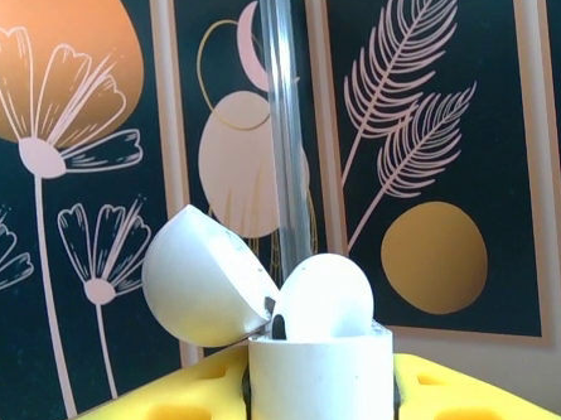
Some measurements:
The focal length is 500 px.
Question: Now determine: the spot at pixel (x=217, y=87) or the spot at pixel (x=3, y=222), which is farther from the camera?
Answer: The spot at pixel (x=217, y=87)

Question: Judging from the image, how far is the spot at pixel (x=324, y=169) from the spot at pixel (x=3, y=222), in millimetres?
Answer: 516 mm

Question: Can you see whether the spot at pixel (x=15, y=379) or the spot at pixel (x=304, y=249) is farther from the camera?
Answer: The spot at pixel (x=304, y=249)

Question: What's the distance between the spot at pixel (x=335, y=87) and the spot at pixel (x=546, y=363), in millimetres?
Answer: 548 mm

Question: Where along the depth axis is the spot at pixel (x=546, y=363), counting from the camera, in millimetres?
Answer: 688 mm

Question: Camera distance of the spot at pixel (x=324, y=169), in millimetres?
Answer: 892 mm

